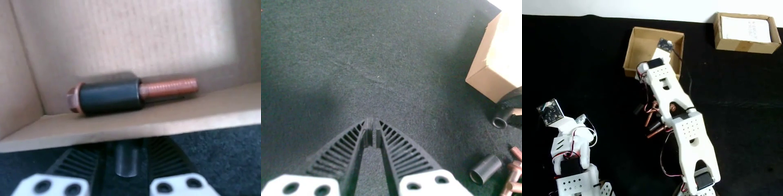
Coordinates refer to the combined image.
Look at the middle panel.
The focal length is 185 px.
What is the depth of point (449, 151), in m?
0.194
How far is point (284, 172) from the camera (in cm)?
14.5
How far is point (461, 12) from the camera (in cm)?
28.7
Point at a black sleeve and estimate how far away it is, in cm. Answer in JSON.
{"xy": [485, 169], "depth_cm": 18.5}
